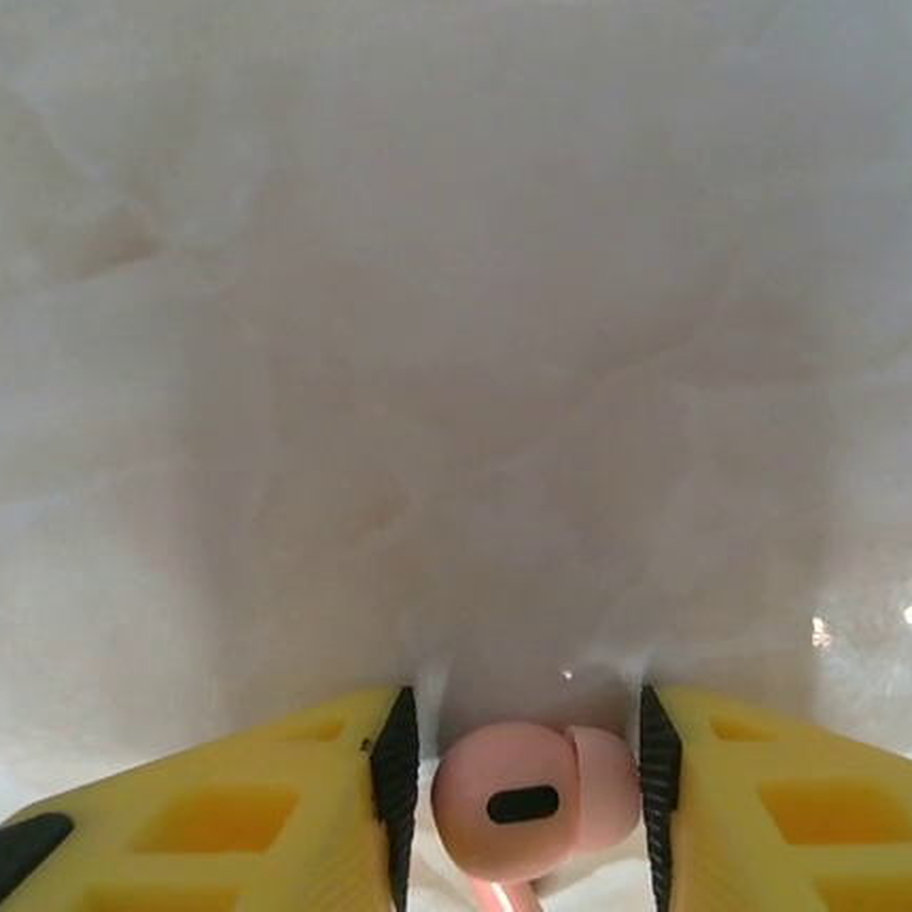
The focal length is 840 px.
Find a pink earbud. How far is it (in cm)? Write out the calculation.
Location: (527, 796)
Edge pixels: (450, 856), (625, 744)
Size in the image = √((625 - 450)² + (856 - 744)²) = 208 px
Physical size ≈ 2.2 cm
Distance = focal length · physical size / size in the image = 840 · 2.2 / 208 = 8.9 cm
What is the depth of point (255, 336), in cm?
8.0
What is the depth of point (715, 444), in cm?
8.3
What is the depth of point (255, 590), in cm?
8.9
